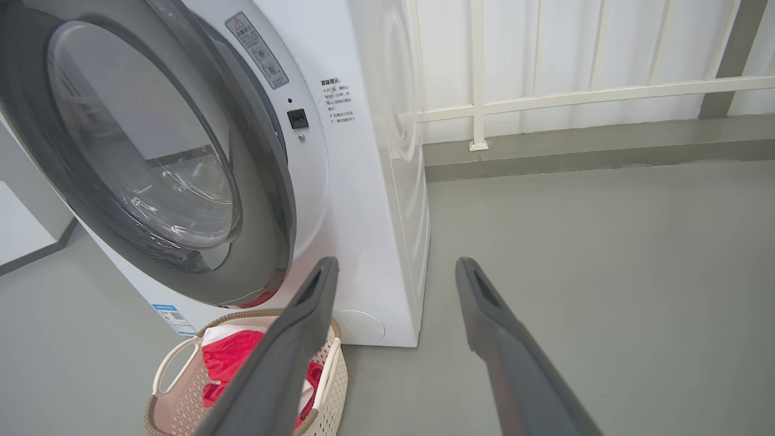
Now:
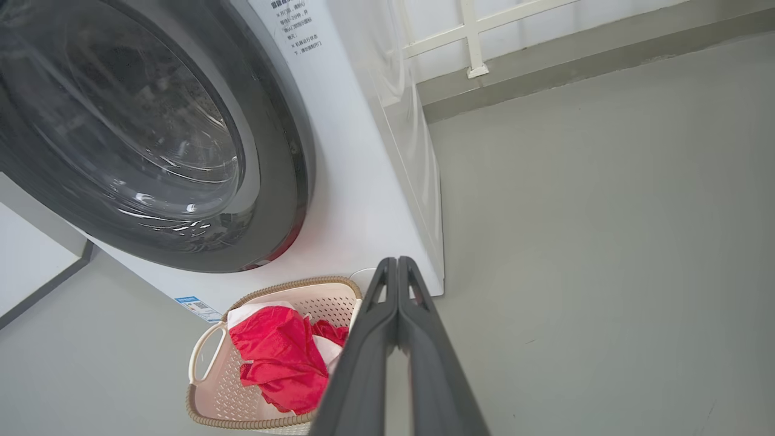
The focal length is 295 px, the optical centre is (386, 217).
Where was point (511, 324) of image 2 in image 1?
[474, 388]
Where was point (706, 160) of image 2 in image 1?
[667, 264]
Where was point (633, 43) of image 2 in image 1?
[617, 149]
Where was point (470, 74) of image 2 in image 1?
[471, 147]
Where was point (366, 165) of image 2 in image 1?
[369, 218]
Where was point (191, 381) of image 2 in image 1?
[154, 392]
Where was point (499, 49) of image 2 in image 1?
[500, 130]
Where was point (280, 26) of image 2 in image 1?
[324, 99]
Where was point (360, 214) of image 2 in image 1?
[354, 259]
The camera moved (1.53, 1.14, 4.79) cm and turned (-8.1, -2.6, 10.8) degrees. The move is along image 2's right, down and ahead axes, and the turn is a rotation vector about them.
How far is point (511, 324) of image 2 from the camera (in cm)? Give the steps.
In image 1: (474, 388)
Lens distortion: small
Without the rotation = (474, 388) rotated by (8.1, 2.6, -10.8) degrees = (508, 319)
Parallax in y = 319 − 324 = -5 px, too small to triangulate
Estimated depth ≈ 47.8 cm
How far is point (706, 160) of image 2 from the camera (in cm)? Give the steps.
In image 1: (667, 264)
Lens distortion: too large to triangulate
Estimated depth ≈ 55.9 cm
